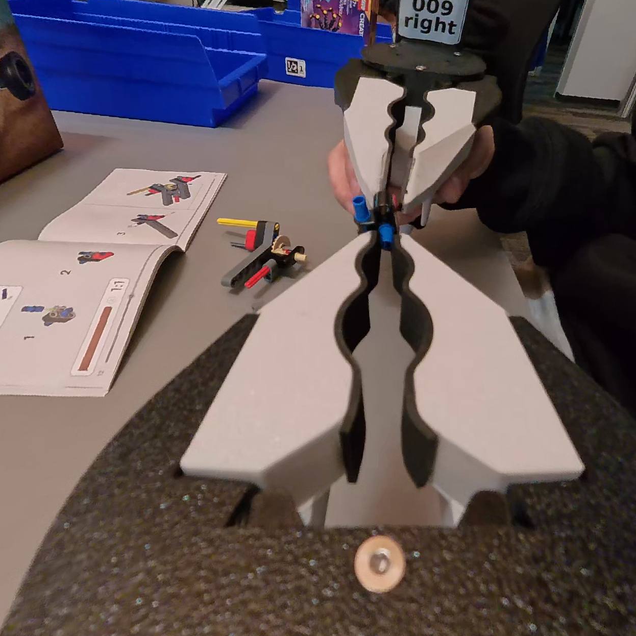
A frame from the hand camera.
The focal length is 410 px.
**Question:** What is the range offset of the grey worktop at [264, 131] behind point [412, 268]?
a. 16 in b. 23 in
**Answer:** a

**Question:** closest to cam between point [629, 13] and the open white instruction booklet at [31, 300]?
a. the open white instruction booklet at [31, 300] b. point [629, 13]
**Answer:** a

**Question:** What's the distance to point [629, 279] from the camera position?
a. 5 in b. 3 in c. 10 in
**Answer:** c

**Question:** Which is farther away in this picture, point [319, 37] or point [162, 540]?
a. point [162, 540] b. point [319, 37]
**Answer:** b

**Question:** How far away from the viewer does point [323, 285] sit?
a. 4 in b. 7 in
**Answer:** a

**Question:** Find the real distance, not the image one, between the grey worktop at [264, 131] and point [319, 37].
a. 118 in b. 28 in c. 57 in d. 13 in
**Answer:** d

